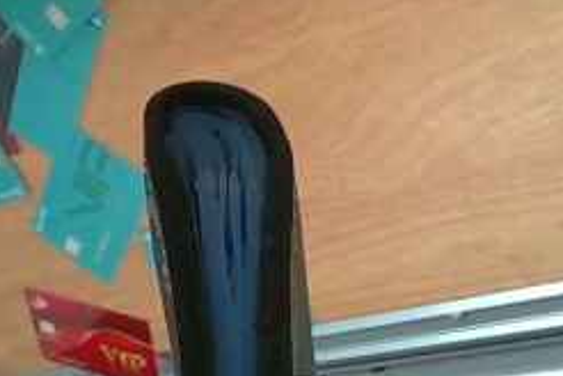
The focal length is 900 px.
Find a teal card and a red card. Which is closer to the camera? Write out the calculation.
Teal card: at (92, 202), depth ≈ 44.9 cm
Red card: at (88, 338), depth ≈ 50.7 cm
Compare the depths: 44.9 < 50.7
Closer to the camera: teal card
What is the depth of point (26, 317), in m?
0.526
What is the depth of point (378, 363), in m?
0.412
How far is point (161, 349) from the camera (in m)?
0.481
